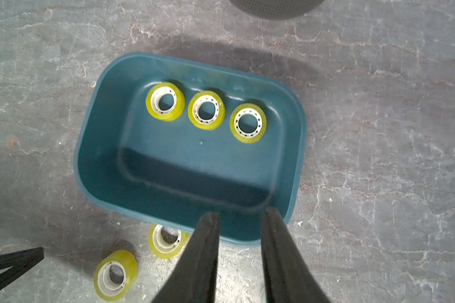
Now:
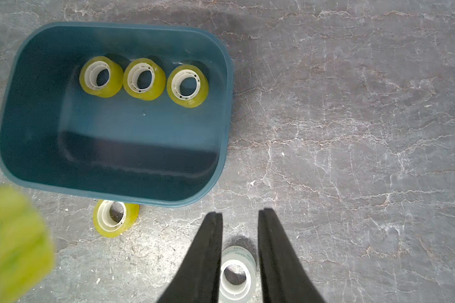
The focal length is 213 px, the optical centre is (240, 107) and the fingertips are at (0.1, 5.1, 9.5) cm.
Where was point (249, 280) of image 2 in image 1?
out of view
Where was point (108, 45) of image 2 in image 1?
[179, 75]
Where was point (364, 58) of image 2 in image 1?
[412, 120]
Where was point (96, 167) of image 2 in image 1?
[152, 188]
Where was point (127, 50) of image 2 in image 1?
[193, 81]
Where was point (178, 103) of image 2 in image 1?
[238, 138]
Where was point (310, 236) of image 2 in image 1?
[350, 281]
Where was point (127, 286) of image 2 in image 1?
out of view
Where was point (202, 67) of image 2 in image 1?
[264, 107]
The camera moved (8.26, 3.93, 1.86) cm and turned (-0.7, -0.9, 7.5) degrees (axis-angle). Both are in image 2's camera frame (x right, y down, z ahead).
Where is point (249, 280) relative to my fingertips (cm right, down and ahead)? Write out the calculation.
Same point in image 1: out of view, so can't triangulate
Depth ≈ 22.0 cm
Right of the camera ≈ 0.9 cm
Down from the camera ≈ 16.7 cm
From the fingertips = (right, down, depth) - fingertips = (0.9, 16.7, 22.0) - (0.1, 5.1, 9.5) = (0.8, 11.6, 12.5) cm
Is that point where the fingertips would close? no
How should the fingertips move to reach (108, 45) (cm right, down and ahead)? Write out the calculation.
Same point in image 1: (179, 75)
Lens distortion: small
Without the rotation = (179, 75) rotated by (0.7, 0.9, -7.5) degrees = (179, 80)
Disparity in x = 179 - 108 = 71 px
Pixels from centre = 179 - 240 = -61 px
Depth = (focal length × move right - pixels from centre × move ahead) / disparity = (213 × 8.26 - (-61) × 1.86) / 71 = (1759.38 - (-113.46)) / 71 = 1872.84 / 71 = 26.4 cm
Right of the camera ≈ -16.4 cm
Down from the camera ≈ -7.2 cm
From the fingertips = (right, down, depth) - fingertips = (-16.4, -7.2, 26.4) - (0.1, 5.1, 9.5) = (-16.5, -12.3, 16.9) cm
Is that point where the fingertips would close? no
